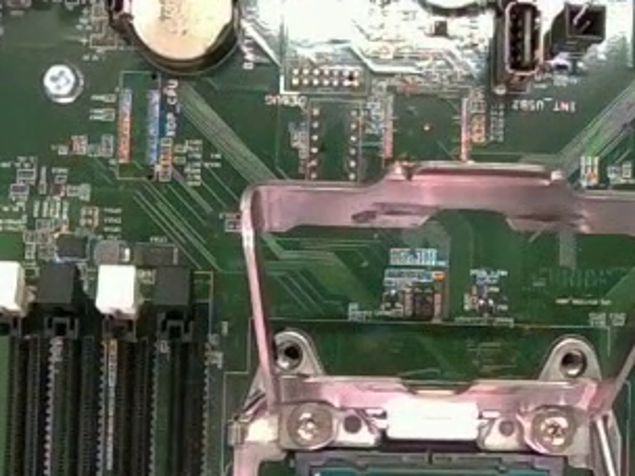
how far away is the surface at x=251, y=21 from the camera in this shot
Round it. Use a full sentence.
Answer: The estimated depth of the surface at x=251, y=21 from the camera is 0.17 meters.
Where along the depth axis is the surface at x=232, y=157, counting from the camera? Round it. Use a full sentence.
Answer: The z-distance from the camera to the surface at x=232, y=157 is 0.17 meters.
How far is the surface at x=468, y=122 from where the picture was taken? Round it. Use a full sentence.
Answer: Relative to the camera, the surface at x=468, y=122 sits at a depth of 0.16 meters.
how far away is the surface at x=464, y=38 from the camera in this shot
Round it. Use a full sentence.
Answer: By my estimate, the surface at x=464, y=38 is 0.17 meters from the camera.
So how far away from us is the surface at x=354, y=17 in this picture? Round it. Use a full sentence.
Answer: From the lens, the surface at x=354, y=17 is about 0.17 meters away.
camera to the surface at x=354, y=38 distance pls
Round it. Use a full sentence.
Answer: From the lens, the surface at x=354, y=38 is about 0.17 meters away.
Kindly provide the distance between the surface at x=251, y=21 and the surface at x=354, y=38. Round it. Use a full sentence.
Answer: Between the surface at x=251, y=21 and the surface at x=354, y=38, the distance is 0.02 meters.
